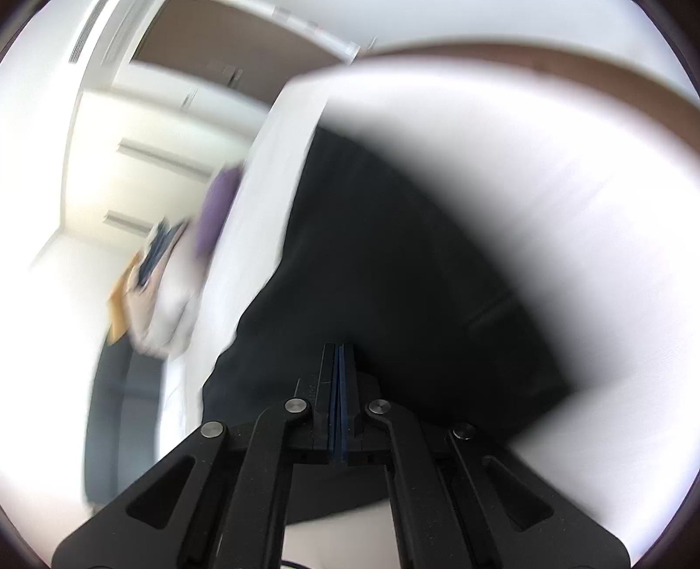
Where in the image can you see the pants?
[416,272]

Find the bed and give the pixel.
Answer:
(591,197)

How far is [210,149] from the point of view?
70.81 inches

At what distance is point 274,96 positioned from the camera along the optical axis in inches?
81.17

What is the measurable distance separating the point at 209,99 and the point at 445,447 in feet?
9.42

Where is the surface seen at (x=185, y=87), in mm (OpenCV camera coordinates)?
(-1542, -1877, 1680)

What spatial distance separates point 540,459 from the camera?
8.8 centimetres

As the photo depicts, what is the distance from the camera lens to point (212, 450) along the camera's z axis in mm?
57

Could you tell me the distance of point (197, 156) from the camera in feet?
5.91

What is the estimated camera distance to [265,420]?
2.83 inches

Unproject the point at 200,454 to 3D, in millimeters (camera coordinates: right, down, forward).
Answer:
(-41, 46, 55)

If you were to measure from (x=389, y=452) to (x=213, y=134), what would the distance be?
236.2cm

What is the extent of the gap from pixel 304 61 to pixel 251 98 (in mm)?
622

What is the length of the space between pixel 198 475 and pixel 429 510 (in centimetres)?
5.6

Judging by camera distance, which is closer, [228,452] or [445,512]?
[445,512]

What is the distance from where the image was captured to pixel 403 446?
6.2 centimetres

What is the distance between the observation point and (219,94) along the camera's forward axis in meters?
1.87
